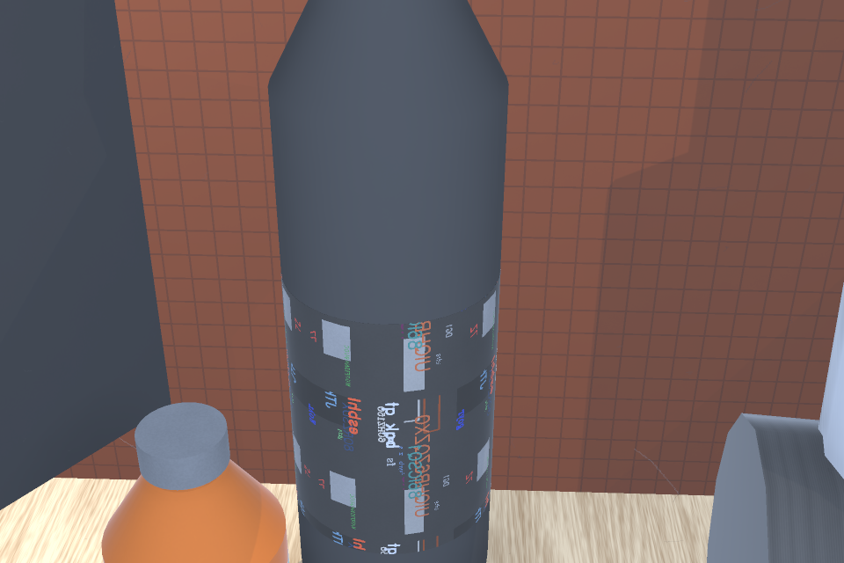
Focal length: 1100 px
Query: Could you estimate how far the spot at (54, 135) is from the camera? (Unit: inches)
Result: The depth of the spot at (54, 135) is 14.2 inches.
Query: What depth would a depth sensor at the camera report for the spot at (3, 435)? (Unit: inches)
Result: The spot at (3, 435) appears at a camera distance of 15.1 inches.
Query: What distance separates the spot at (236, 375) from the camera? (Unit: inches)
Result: The range from the camera to the spot at (236, 375) is 24.7 inches.
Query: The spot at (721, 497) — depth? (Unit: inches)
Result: The spot at (721, 497) is at a depth of 13.3 inches.
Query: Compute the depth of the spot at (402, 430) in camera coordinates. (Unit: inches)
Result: The distance between the lens and the spot at (402, 430) is 17.0 inches.
